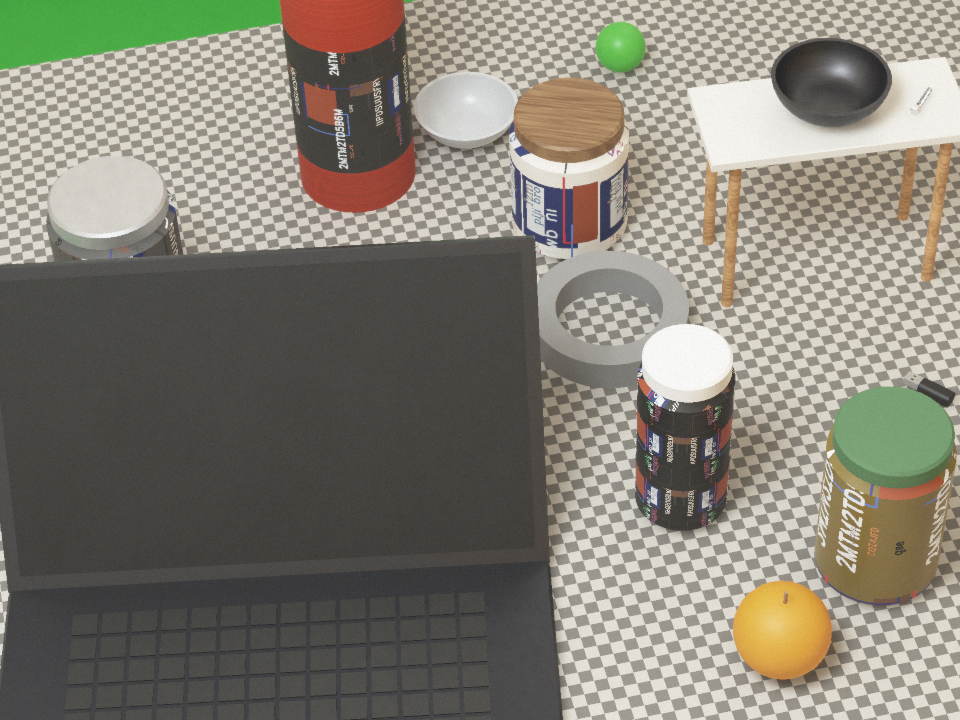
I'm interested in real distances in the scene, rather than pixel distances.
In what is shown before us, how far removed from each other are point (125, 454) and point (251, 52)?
20.10 inches

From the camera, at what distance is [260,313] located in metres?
1.484

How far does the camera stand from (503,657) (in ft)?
4.873

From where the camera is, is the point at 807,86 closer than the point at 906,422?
No

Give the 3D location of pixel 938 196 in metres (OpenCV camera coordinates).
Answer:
(0.319, -0.114, 1.652)

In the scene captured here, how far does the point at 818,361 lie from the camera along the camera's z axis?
166.4 centimetres

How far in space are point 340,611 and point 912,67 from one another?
0.552 meters

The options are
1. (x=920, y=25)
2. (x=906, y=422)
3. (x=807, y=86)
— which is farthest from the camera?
(x=920, y=25)

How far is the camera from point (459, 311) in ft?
4.877

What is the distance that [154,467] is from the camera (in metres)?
1.511

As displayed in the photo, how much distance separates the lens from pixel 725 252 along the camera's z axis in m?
1.665

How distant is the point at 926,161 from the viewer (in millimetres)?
1800

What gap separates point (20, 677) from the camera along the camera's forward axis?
1.487 m

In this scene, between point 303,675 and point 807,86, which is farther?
point 807,86

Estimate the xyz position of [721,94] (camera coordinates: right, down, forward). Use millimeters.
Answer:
(167, -184, 1640)

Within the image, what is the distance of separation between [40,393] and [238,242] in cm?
30.6

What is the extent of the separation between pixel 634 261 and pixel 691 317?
57 millimetres
